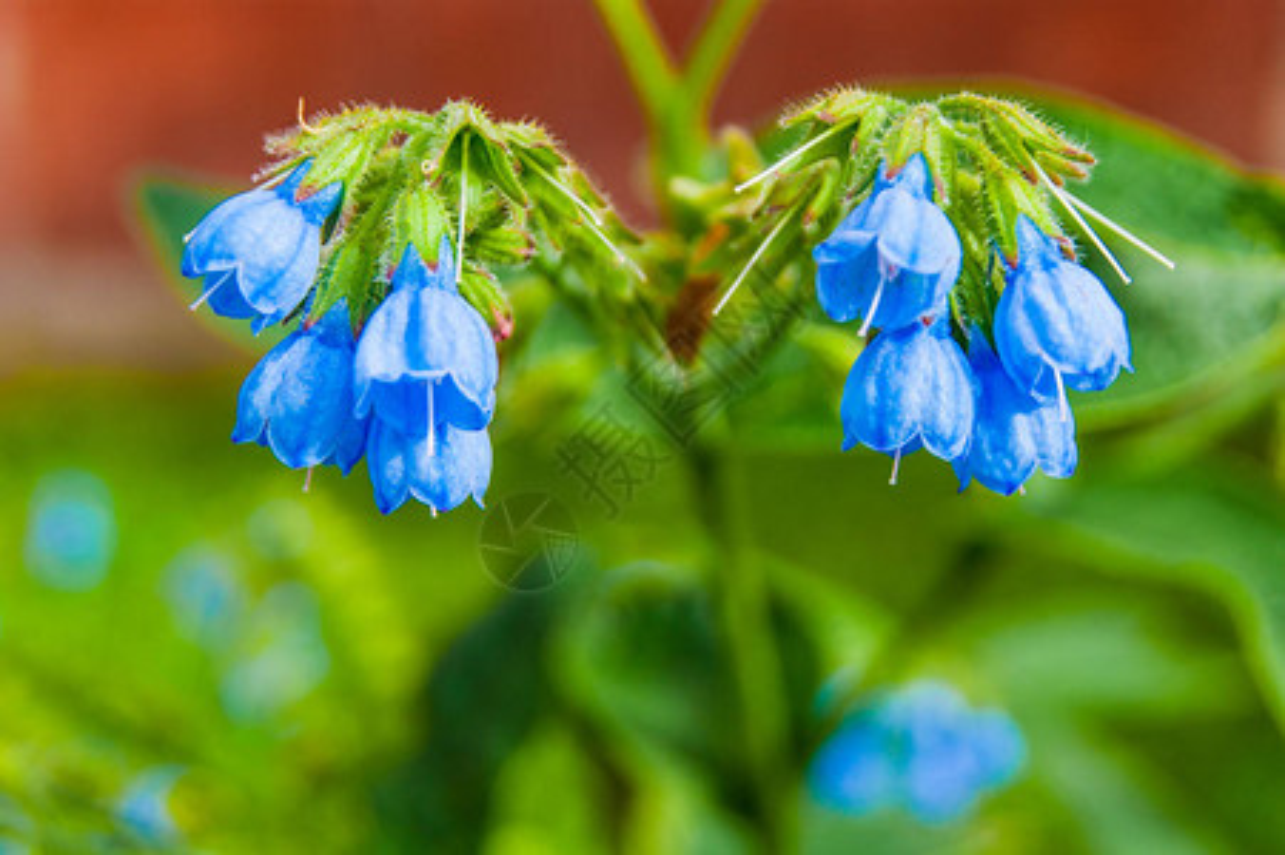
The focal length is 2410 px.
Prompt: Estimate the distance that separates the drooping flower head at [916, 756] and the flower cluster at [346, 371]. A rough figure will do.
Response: 15 cm.

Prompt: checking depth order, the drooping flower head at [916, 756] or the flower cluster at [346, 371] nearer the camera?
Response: The flower cluster.

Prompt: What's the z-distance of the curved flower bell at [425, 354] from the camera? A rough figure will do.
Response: 19 cm.

